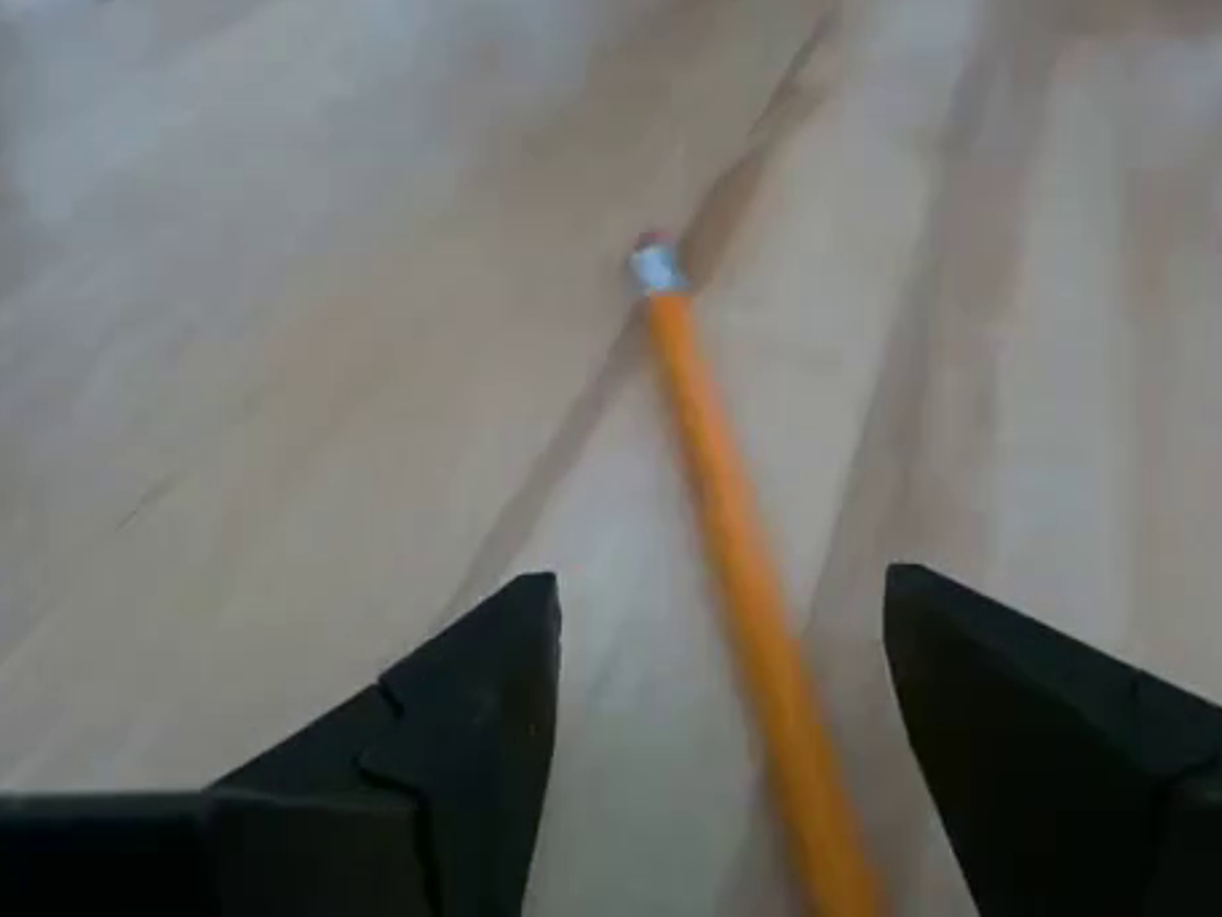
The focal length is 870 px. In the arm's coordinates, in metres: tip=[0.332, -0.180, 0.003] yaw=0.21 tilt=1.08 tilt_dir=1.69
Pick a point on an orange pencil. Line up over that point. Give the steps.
Orange pencil: at (739, 570)
Going straight down, the gripper lands at: (690, 652)
Error right in the picture ≈ 0.007 m
Error up in the picture ≈ 0.014 m
Picture right, in the arm's axes = (cos(yaw), sin(yaw)) = (cos(0.21), sin(0.21)) = (0.978, 0.208)
Picture up, in the arm's axes = (-sin(yaw), cos(yaw)) = (-0.208, 0.978)
Move = error right · picture right + error up · picture up = 0.007 · (0.978, 0.208) + 0.014 · (-0.208, 0.978) = (0.004, 0.015) m
Target = tip + move = (0.332, -0.180) + (0.004, 0.015) = (0.336, -0.165) m
Distance to move = √(0.004² + 0.015²) = 0.016 m
Lined up to begin with (within 0.02 m)? 0.016 < 0.02, so yes
